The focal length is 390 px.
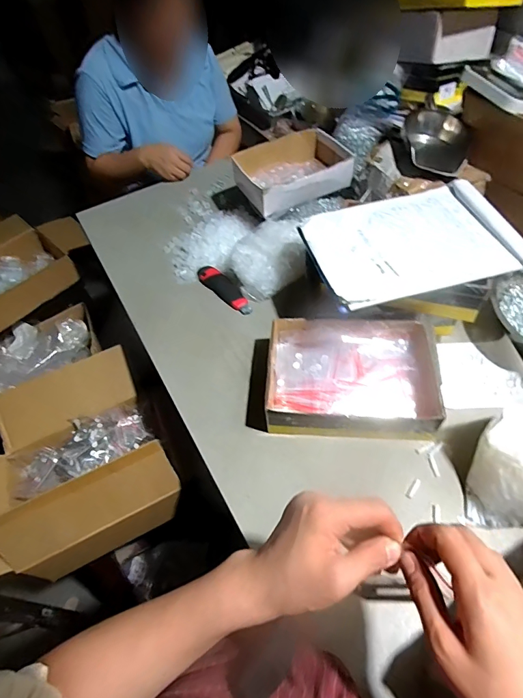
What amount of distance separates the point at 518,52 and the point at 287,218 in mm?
509

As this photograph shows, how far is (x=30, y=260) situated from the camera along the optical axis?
128.0cm

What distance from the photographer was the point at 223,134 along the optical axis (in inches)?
49.83

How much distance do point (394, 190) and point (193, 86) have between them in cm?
68.4

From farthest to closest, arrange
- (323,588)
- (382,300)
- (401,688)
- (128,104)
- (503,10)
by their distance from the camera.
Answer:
(128,104) > (503,10) > (382,300) > (401,688) > (323,588)

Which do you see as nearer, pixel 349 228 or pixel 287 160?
pixel 349 228

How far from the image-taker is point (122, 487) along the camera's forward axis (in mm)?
662

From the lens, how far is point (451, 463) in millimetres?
563

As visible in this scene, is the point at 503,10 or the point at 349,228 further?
the point at 503,10

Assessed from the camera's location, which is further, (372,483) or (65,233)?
(65,233)

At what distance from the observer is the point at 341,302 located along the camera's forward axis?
0.551m

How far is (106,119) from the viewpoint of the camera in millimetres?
1037

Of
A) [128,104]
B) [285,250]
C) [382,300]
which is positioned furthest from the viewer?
[128,104]

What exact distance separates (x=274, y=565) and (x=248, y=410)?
35.0 cm

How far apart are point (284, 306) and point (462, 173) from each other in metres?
0.394

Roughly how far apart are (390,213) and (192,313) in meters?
0.402

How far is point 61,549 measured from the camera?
0.668 metres

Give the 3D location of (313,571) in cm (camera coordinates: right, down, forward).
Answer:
(3.8, 16.2, 28.7)

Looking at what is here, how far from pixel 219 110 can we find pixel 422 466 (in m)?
1.145

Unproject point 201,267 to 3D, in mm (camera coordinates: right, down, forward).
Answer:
(-126, -172, 833)

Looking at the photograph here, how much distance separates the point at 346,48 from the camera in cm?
105.2

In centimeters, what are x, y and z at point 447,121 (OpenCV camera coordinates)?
(36.9, -45.2, 78.3)

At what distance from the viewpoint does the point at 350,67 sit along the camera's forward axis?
1.077m
